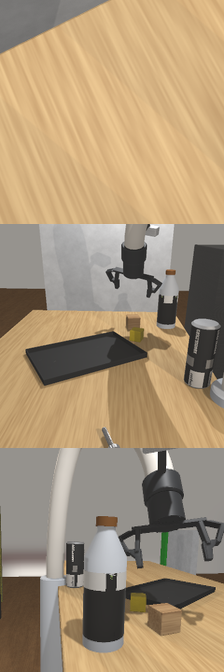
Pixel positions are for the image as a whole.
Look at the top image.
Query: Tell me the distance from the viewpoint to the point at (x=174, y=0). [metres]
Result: 0.304
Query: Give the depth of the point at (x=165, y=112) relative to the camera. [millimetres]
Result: 288
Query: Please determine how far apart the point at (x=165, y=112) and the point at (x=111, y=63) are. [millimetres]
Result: 51
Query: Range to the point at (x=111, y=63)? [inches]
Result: 11.8
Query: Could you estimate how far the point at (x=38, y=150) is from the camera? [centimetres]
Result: 29.5
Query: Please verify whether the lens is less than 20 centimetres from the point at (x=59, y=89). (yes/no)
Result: No.
